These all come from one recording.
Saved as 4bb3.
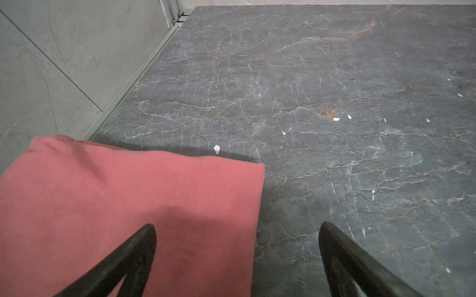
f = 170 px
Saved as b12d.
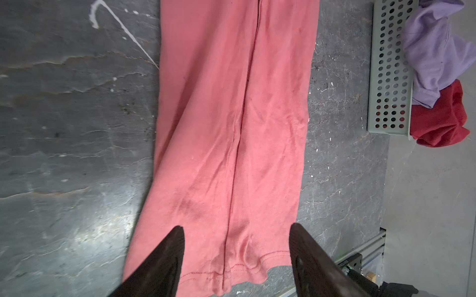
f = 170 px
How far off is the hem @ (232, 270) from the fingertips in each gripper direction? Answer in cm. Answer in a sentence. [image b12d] The move is 0.6 cm to the left, 13.6 cm down and 5.5 cm forward.
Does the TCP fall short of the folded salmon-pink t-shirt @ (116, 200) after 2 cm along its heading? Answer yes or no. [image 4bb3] yes
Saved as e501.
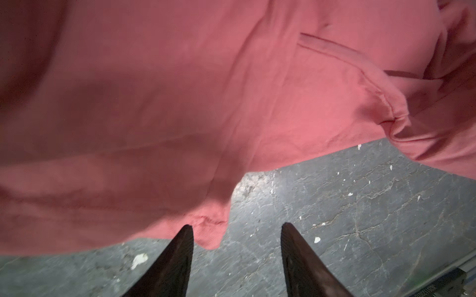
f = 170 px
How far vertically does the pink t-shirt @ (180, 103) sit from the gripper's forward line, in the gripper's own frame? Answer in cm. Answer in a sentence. You need 6.3 cm up.
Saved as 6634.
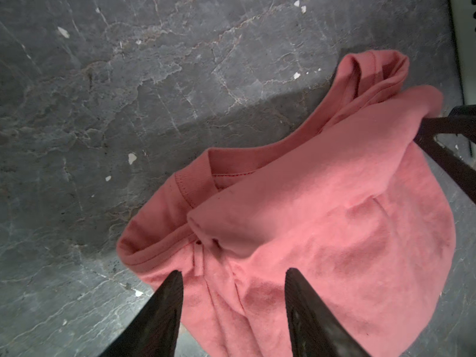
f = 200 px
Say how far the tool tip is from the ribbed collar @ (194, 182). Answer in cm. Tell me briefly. Something like 5.6 cm.
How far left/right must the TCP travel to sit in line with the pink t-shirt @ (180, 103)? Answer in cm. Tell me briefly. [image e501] Probably 3.2 cm to the left.
